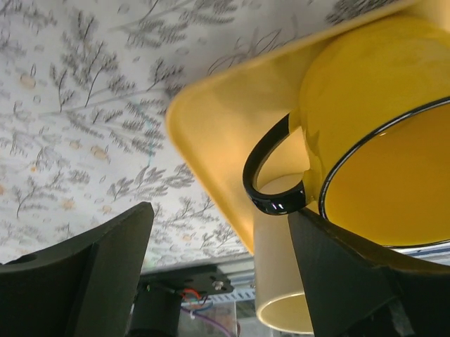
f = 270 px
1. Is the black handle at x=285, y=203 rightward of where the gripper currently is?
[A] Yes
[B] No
A
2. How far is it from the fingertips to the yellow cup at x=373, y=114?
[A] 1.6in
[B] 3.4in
B
